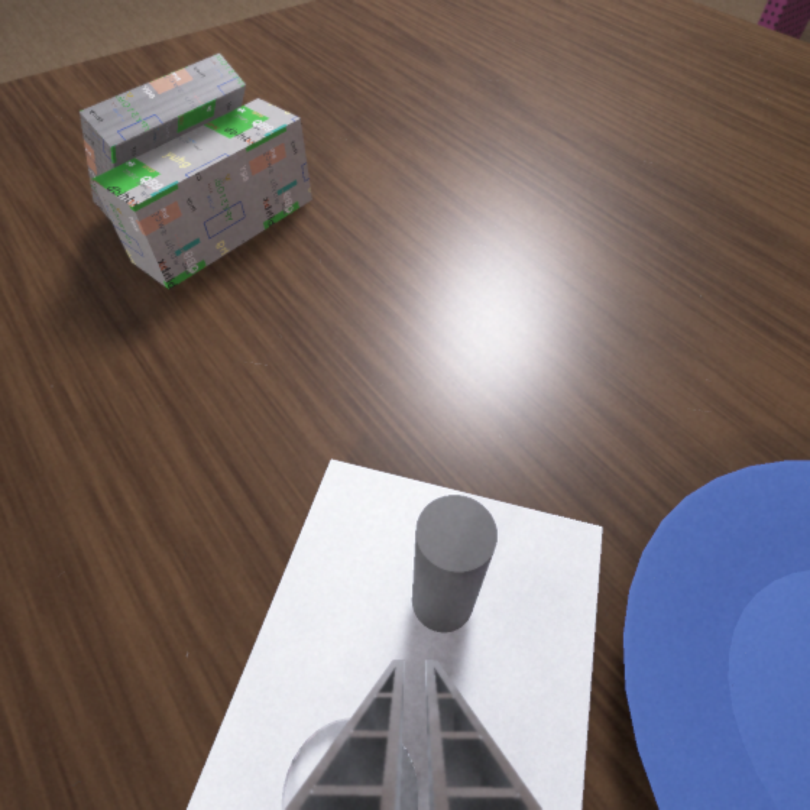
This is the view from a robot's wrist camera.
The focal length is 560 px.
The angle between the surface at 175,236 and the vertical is 0°.
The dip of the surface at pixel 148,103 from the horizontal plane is 32°.
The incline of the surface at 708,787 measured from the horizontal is 21°.
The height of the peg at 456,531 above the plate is 2.5 inches.
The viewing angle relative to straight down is 36°.
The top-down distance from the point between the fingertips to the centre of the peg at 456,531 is 1.7 inches.
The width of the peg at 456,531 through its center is 0.9 inches.
